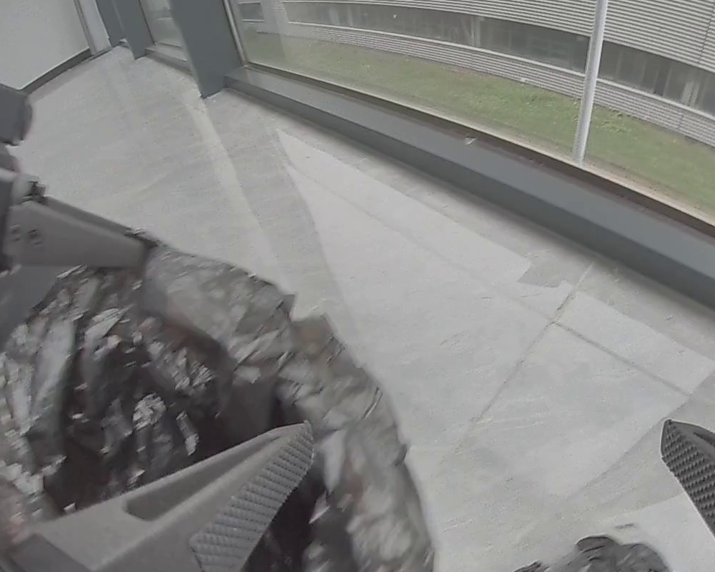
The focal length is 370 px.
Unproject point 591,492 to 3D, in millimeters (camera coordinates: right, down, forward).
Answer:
(179, 181, 247)

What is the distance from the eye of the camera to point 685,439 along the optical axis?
64 mm

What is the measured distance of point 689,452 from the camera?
0.06m

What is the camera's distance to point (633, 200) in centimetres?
37.7

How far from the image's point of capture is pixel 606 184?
0.40 metres

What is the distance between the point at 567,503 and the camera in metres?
0.25

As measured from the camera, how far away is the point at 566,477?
26.4cm

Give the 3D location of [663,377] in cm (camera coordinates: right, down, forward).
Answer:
(28.2, 9.9, 27.0)

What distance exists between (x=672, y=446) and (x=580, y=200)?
420 millimetres

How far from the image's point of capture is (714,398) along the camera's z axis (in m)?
0.23

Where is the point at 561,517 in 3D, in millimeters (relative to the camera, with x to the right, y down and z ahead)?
(151, 198, 249)

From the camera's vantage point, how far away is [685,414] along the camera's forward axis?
0.24 metres

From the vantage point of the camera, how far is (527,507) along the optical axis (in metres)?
0.27

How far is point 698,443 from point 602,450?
26.3 cm
